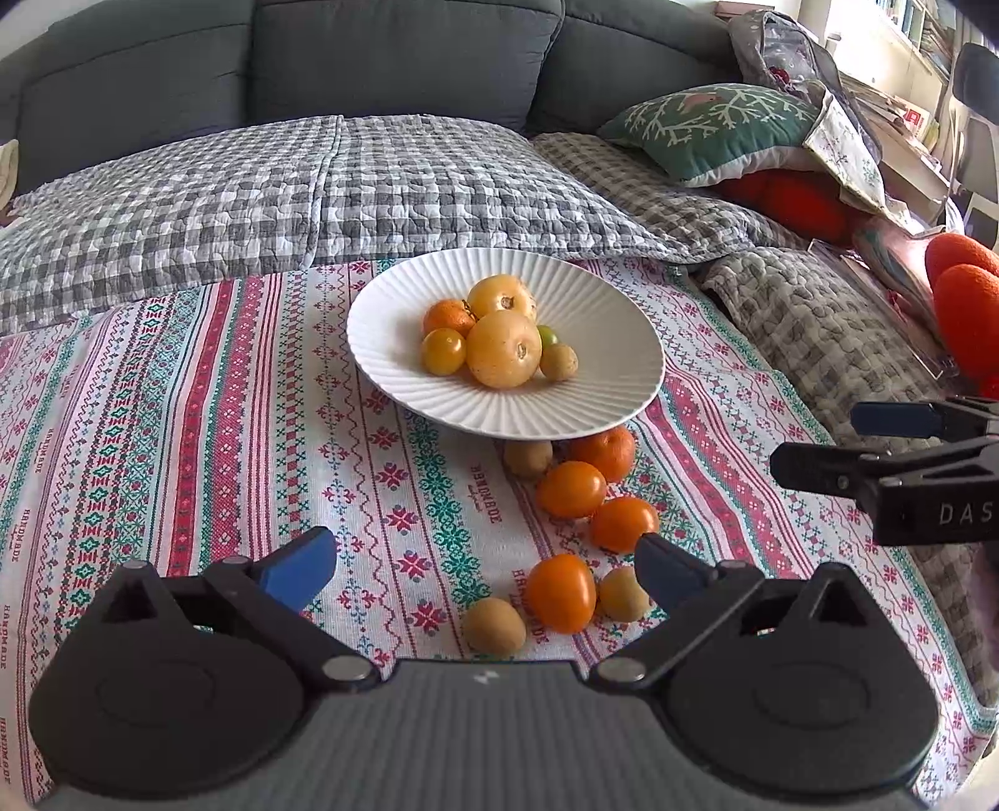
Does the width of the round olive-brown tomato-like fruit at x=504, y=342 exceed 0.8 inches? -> Yep
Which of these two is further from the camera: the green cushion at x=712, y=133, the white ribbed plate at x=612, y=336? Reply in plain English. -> Comparing the white ribbed plate at x=612, y=336 and the green cushion at x=712, y=133, the more distant object is the green cushion.
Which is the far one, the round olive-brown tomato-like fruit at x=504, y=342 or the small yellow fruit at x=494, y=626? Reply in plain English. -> Measured from the camera, the farther of the round olive-brown tomato-like fruit at x=504, y=342 and the small yellow fruit at x=494, y=626 is the round olive-brown tomato-like fruit.
